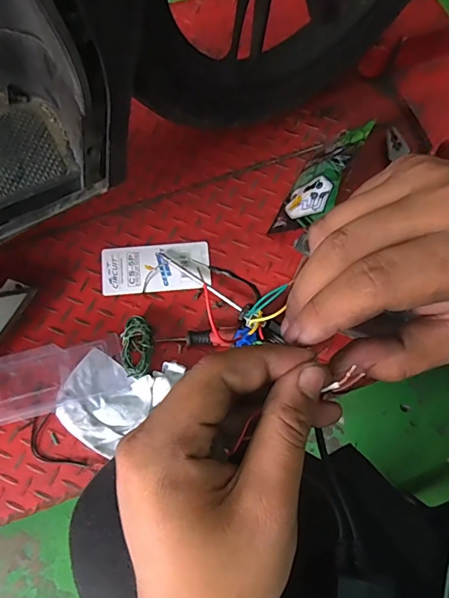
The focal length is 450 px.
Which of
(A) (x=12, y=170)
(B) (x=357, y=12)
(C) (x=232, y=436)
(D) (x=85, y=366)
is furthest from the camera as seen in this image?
(B) (x=357, y=12)

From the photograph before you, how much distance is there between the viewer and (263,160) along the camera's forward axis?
0.697m

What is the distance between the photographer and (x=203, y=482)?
0.157 metres

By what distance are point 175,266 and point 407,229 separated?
464 millimetres

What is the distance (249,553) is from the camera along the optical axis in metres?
0.154

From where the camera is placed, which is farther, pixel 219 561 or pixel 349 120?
pixel 349 120

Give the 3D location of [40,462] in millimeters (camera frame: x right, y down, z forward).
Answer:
(-227, 203, 526)

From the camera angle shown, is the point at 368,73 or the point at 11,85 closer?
the point at 11,85

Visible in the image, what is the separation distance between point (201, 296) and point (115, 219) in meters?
0.177

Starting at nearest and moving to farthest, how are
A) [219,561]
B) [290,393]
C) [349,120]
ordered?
[219,561]
[290,393]
[349,120]

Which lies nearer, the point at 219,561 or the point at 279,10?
the point at 219,561

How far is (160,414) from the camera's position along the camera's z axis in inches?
6.54

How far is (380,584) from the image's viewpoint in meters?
0.208

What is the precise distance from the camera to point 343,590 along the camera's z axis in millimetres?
202

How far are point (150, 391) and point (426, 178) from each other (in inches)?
16.82

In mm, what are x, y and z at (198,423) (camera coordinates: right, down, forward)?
(-10, 47, 163)

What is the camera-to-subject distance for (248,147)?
0.705 m

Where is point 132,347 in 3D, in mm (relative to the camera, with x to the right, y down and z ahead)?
(-119, 64, 567)

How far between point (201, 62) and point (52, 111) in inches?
10.36

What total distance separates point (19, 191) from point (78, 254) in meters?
0.287

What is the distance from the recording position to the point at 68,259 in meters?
0.630

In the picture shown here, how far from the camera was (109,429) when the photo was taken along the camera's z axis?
0.528 meters

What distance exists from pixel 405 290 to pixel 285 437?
0.072 metres
